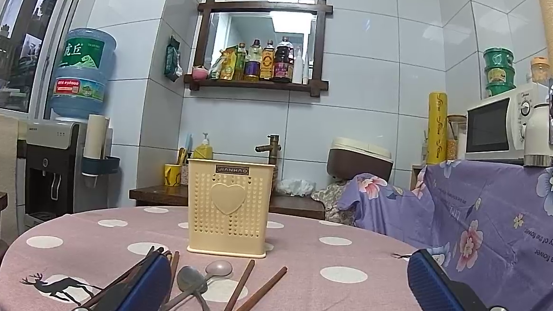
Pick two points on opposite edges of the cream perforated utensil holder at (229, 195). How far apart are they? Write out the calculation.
Physical span ≈ 13.3 cm
Opposite edges: (188, 205), (268, 211)
Span in the image = √((268 − 188)² + (211 − 205)²) = 80 px
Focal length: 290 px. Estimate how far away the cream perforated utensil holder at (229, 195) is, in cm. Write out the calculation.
Distance = focal length × physical span / span in the image = 290 × 13.3 / 80 = 48.2 cm
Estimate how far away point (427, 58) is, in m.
1.488
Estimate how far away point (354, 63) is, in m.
1.510
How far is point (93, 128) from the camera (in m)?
0.929
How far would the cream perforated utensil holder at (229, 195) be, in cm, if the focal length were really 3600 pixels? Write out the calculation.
Distance = focal length × physical span / span in the image = 3600 × 13.3 / 80 = 598.5 cm
